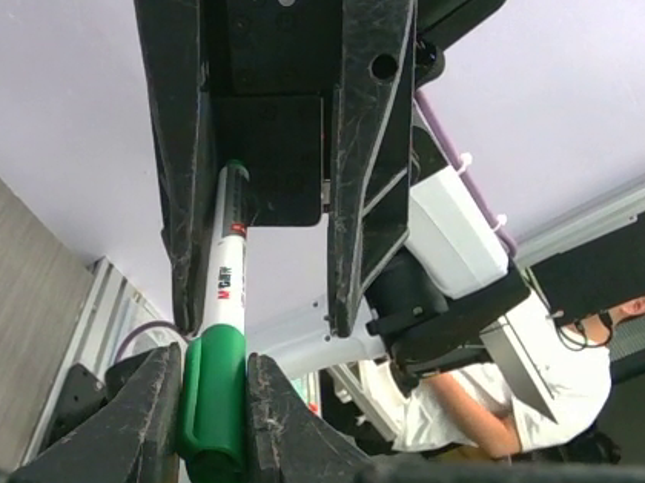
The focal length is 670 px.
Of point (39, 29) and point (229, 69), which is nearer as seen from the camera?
point (229, 69)

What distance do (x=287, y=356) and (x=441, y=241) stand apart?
17.9 cm

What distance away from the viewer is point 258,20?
0.221 meters

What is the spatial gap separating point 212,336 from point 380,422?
5.015 ft

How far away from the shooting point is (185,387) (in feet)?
0.425

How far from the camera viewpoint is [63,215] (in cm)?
83.8

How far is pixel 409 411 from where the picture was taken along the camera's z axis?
169.4 centimetres

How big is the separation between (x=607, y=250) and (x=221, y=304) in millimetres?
956

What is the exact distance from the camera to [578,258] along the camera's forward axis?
3.354 feet

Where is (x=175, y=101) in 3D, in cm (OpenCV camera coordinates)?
(-4.5, -4.2, 20.0)

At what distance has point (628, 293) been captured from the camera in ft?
3.377

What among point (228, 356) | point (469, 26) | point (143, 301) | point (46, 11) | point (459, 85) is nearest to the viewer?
point (228, 356)

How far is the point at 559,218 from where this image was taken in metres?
0.908

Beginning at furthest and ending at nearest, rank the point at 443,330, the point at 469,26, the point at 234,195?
1. the point at 443,330
2. the point at 469,26
3. the point at 234,195

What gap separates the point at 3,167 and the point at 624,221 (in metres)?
0.783

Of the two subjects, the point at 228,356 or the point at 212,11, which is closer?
the point at 228,356

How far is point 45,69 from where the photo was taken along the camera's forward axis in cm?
73.6

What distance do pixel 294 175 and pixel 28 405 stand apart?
0.500 metres

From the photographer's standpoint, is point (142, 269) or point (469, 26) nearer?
point (469, 26)

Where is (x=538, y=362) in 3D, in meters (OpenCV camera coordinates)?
(0.347, 0.200, 1.140)

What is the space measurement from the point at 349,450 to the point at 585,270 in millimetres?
1009

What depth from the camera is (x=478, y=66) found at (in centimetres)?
78.6

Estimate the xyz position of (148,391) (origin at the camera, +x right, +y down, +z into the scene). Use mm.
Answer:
(-29, 25, 107)
